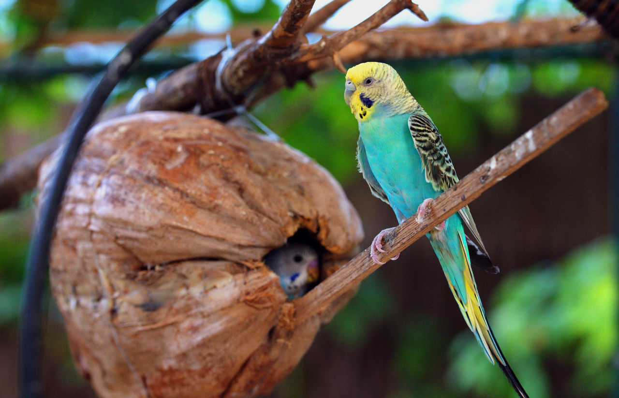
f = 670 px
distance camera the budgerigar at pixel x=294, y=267 about 34.0 centimetres
